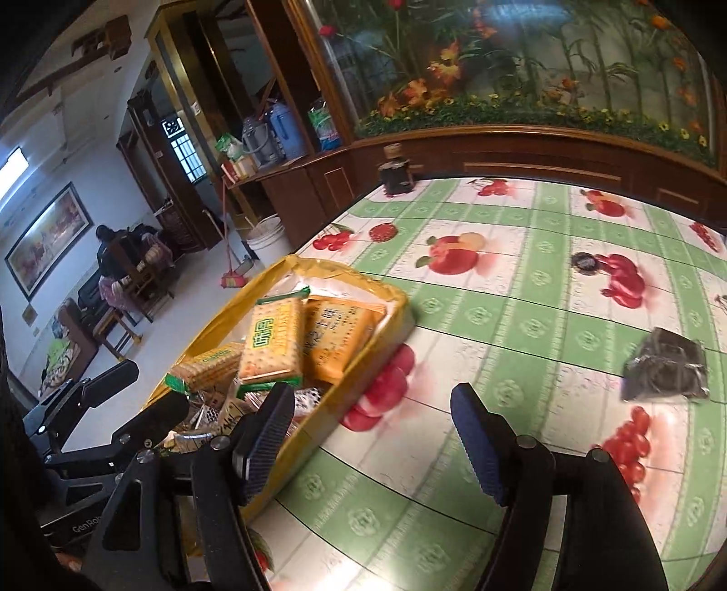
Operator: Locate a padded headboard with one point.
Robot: not visible
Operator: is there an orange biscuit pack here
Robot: yes
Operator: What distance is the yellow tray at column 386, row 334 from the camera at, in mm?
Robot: 217
